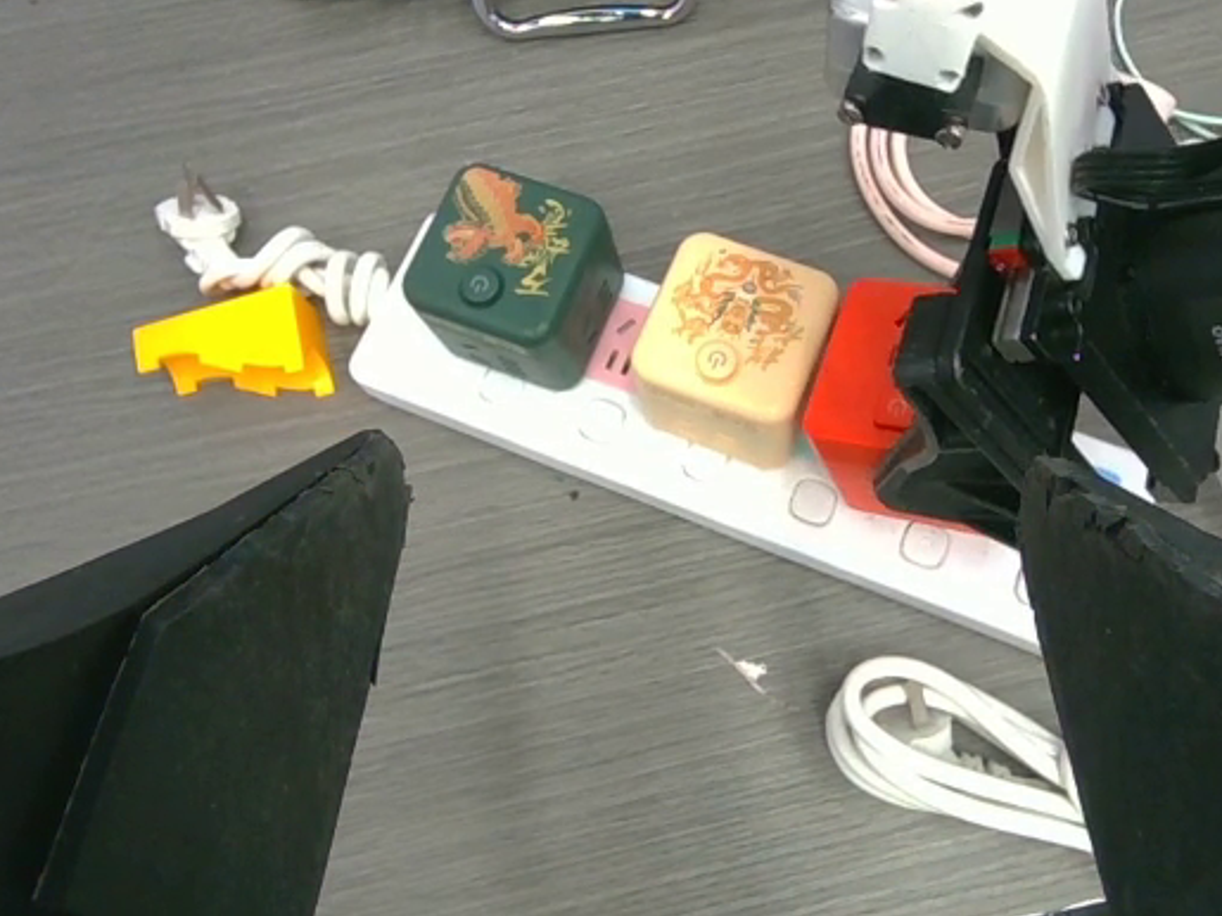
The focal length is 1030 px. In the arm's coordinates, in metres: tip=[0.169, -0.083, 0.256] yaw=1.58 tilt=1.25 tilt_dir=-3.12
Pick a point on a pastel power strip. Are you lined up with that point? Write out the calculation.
Pastel power strip: pixel (938, 568)
Where the gripper would land if lowered straight down: (748, 652)
Error right in the image ≈ 0.068 m
Error up in the image ≈ 0.024 m
Image right, in the arm's axes = (cos(yaw), sin(yaw)) = (cos(1.58), sin(1.58)) = (-0.009, 1.000)
Image up, in the arm's axes = (-sin(yaw), cos(yaw)) = (-1.000, -0.009)
Move = error right × image right + error up × image up = 0.068 × (-0.009, 1.000) + 0.024 × (-1.000, -0.009) = (-0.025, 0.068) m
Goal = tip + move = (0.169, -0.083) + (-0.025, 0.068) = (0.144, -0.015) m
Distance to move = √((-0.025)² + 0.068²) = 0.072 m
Lined up (within 0.02 m)? 0.072 ≥ 0.02, so no
